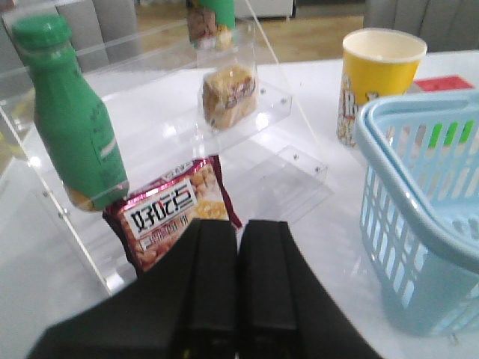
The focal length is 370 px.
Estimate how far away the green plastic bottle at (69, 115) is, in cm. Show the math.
Real size: about 18.9 cm
Edge pixels: (25, 18), (110, 203)
Apparent size = sqrt((110 - 25)^2 + (203 - 18)^2) = 204 px
Distance = focal length * real size / apparent size = 370 * 18.9 / 204 = 34.3 cm
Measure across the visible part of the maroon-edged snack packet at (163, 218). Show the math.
Real size: about 13.4 cm
Edge pixels: (120, 239), (225, 189)
Apparent size = sqrt((225 - 120)^2 + (239 - 189)^2) = 116 px
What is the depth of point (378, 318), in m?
0.406
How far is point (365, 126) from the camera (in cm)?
37.5
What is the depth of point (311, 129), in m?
0.689
